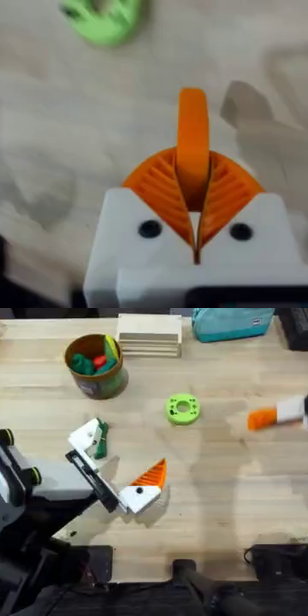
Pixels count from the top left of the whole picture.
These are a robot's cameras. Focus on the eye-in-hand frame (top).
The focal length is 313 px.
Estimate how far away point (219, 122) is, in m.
0.33
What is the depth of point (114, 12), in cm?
32.3
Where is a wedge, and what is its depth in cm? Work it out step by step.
Position in the image: (191, 136)
Endpoints: (176, 146), (208, 146)
Apparent size = 208 - 176 = 32 px
Real size ≈ 1.8 cm
Depth = focal length · real size / apparent size = 313 · 1.8 / 32 = 17.6 cm
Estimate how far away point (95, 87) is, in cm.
37.1
